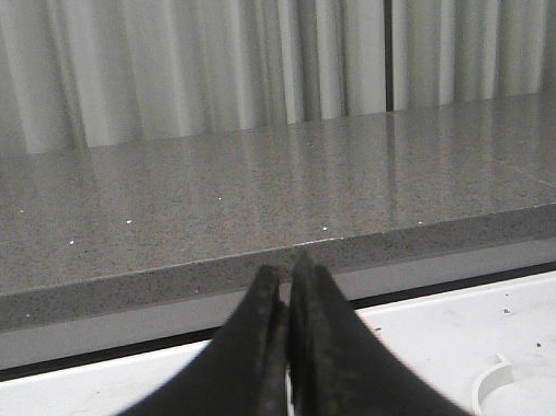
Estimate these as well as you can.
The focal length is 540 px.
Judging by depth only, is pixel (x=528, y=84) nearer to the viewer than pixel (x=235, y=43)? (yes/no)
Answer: no
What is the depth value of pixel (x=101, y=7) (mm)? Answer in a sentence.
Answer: The depth of pixel (x=101, y=7) is 1080mm.
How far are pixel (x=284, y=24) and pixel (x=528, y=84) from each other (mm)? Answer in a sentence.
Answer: In the real scene, pixel (x=284, y=24) and pixel (x=528, y=84) are separated by 638mm, point to point.
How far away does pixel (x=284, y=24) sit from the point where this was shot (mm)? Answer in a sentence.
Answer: The distance between the lens and pixel (x=284, y=24) is 1154mm.
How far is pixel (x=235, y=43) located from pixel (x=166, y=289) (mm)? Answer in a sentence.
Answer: Measured in 3D, the distance from pixel (x=235, y=43) to pixel (x=166, y=289) is 708mm.
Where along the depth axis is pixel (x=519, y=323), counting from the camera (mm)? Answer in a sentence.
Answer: Pixel (x=519, y=323) has a depth from the camera of 584mm.
